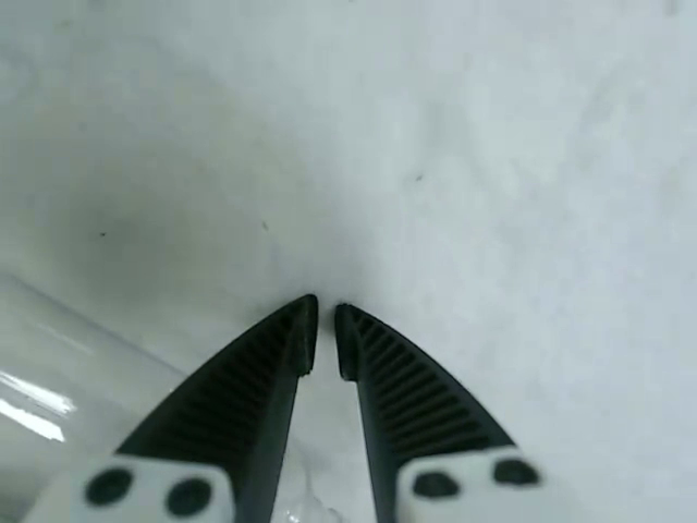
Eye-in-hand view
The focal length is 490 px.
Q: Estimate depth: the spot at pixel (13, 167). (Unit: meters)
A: 0.127
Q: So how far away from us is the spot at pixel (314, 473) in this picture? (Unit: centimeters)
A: 17.8
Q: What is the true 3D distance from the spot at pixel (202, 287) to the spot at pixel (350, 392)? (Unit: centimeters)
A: 6.0
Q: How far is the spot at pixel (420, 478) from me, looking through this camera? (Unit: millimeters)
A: 78
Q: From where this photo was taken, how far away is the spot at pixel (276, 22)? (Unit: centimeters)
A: 11.6
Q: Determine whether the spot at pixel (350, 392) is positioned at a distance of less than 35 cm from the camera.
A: Yes.
